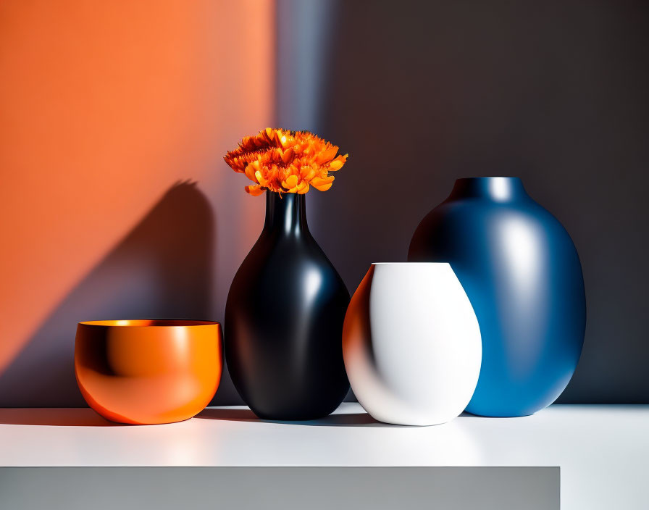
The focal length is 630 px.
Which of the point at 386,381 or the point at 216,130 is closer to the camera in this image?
the point at 386,381

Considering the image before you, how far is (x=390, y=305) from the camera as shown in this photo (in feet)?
2.03

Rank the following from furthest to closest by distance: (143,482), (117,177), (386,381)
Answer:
1. (117,177)
2. (386,381)
3. (143,482)

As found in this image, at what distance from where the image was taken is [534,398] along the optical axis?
2.22ft

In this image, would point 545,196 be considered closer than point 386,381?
No

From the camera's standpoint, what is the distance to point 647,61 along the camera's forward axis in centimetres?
81

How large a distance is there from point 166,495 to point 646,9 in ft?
2.59

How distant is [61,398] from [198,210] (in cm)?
28

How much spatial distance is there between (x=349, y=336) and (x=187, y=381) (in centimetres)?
17

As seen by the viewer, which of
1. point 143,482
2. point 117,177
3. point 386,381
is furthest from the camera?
point 117,177

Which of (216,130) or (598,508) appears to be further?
(216,130)

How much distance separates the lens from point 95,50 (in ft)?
2.56

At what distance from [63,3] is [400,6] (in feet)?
1.37

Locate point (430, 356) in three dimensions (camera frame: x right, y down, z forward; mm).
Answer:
(102, 97, 610)

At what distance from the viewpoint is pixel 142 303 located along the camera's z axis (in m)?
0.78

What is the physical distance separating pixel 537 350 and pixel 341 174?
1.04 feet

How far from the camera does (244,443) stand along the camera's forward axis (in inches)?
22.8

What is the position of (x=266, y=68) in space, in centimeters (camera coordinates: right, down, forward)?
(-7, -23, 79)

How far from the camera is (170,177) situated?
79 cm

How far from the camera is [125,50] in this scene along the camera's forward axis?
0.78 meters

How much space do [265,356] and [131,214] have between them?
0.27 m

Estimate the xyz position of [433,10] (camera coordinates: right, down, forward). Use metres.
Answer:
(0.14, -0.31, 0.80)

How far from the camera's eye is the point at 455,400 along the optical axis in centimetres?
62
